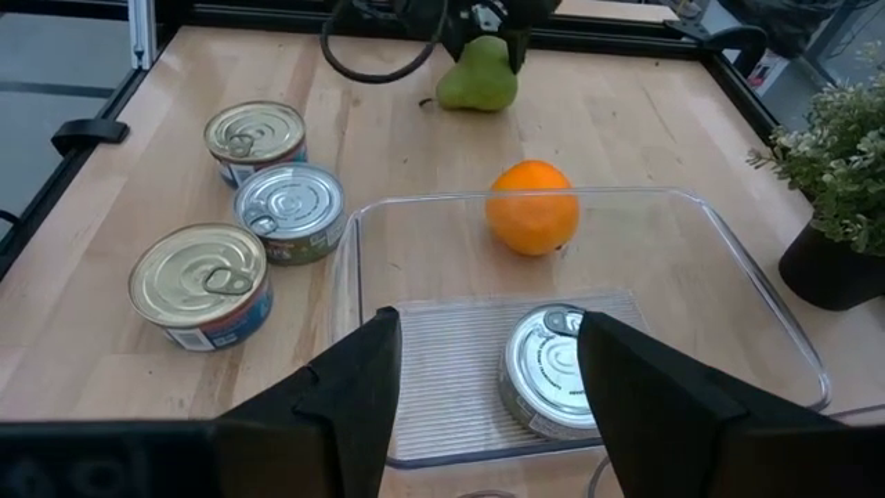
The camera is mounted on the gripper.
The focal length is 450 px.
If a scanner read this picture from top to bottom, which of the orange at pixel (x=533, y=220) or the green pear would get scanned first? the green pear
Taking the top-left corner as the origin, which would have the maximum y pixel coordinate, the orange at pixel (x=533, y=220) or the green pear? the orange
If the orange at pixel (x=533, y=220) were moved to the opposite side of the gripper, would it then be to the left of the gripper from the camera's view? yes
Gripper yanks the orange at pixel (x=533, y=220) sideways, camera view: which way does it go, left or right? left
